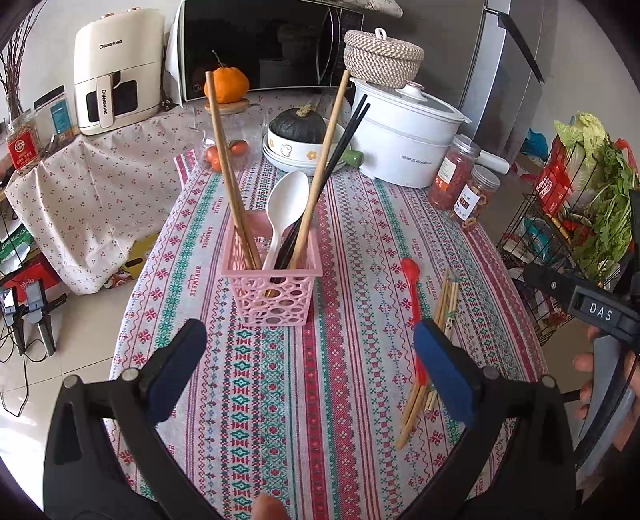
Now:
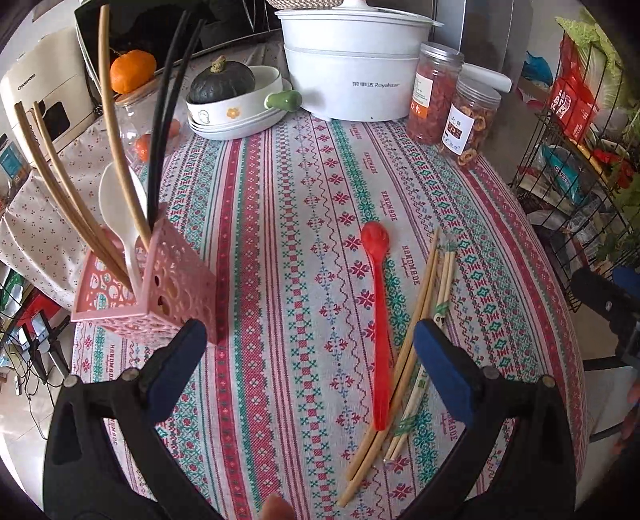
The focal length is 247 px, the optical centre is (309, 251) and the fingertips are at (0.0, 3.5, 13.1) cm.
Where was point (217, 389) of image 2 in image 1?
[304, 358]
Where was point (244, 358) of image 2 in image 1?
[327, 334]
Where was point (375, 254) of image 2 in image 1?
[410, 277]
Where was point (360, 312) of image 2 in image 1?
[403, 311]
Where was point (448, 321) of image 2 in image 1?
[455, 324]
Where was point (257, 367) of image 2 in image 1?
[337, 341]
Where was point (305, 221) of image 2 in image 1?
[364, 249]
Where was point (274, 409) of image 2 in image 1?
[350, 371]
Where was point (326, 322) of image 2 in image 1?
[383, 315]
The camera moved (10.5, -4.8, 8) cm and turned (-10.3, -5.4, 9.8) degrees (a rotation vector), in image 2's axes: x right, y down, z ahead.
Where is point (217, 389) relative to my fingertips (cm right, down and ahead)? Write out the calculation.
Match in image 1: (304, 358)
Lens distortion: too large to triangulate
Estimated depth ≈ 16.4 cm
Right of the camera ≈ -7.3 cm
Down from the camera ≈ 11.0 cm
From the fingertips = (right, down, depth) − fingertips = (-7.3, 11.0, 16.4) − (0.0, 3.5, 13.1) = (-7.3, 7.5, 3.3) cm
If I closed now, would that point be between the fingertips? no
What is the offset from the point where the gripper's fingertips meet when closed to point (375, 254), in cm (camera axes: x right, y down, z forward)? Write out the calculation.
Match in image 1: (410, 277)
Lens distortion: too large to triangulate
Estimated depth ≈ 21.3 cm
Right of the camera ≈ 5.9 cm
Down from the camera ≈ 0.2 cm
From the fingertips = (right, down, depth) − fingertips = (5.9, 0.2, 21.3) − (0.0, 3.5, 13.1) = (5.9, -3.3, 8.2) cm
If I closed now, would that point be between the fingertips? no
